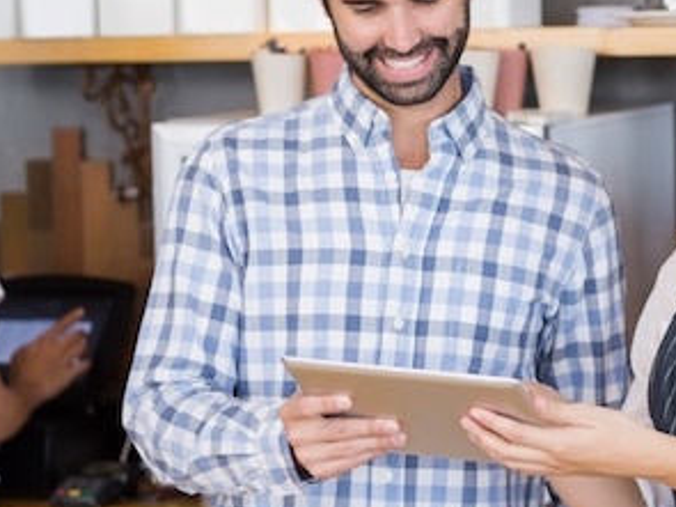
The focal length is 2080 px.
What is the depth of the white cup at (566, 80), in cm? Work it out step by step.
Edges: (562, 45), (562, 115)
Actual span ≈ 11.3 cm
Apparent span = 115 - 45 = 70 px
Distance = focal length * actual span / apparent span = 2080 * 11.3 / 70 = 335.8 cm
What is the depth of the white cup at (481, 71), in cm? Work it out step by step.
Edges: (487, 49), (487, 104)
Actual span ≈ 8.7 cm
Apparent span = 104 - 49 = 55 px
Distance = focal length * actual span / apparent span = 2080 * 8.7 / 55 = 329.0 cm
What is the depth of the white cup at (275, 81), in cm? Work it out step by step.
Edges: (268, 47), (268, 114)
Actual span ≈ 11.1 cm
Apparent span = 114 - 47 = 67 px
Distance = focal length * actual span / apparent span = 2080 * 11.1 / 67 = 344.6 cm
